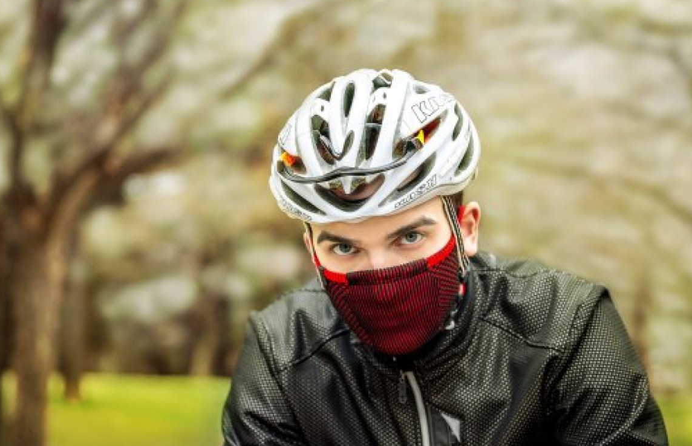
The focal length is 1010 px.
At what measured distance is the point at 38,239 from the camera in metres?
4.26

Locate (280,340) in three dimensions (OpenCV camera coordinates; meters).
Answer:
(-0.12, 0.22, 1.88)

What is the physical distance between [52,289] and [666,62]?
8.95 feet

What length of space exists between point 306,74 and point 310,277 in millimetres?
860

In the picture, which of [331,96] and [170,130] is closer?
[331,96]

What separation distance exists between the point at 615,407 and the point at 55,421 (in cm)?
317

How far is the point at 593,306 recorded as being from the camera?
5.70 feet

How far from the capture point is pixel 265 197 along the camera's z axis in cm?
428

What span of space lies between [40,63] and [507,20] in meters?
1.98

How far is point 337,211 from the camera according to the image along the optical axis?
1656 mm

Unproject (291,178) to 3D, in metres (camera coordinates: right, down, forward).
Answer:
(-0.09, -0.08, 1.74)

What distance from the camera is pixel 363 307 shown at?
5.51 feet

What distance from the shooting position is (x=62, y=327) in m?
4.33

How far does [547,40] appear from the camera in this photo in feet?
13.5

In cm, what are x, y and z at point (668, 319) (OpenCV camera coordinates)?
(130, 39, 405)

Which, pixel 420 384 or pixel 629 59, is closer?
pixel 420 384

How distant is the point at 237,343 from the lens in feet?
14.1

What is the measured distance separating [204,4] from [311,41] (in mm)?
490

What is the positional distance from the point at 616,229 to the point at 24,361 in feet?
8.35

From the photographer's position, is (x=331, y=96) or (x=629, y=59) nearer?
(x=331, y=96)

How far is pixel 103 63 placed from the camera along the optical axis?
4304mm
